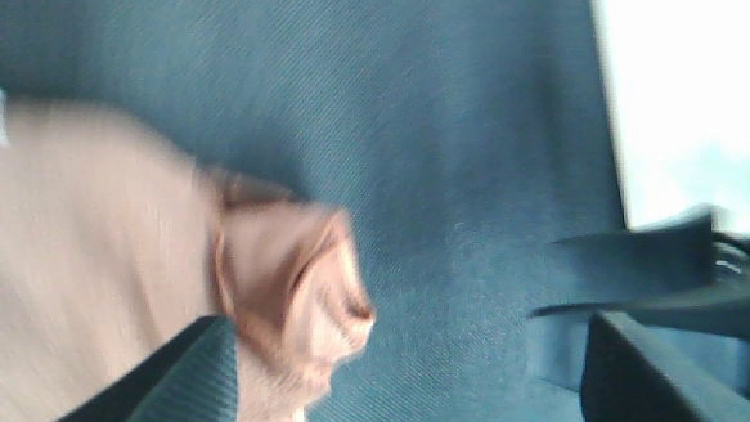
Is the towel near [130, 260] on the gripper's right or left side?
left

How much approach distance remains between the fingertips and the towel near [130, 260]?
approximately 12 centimetres

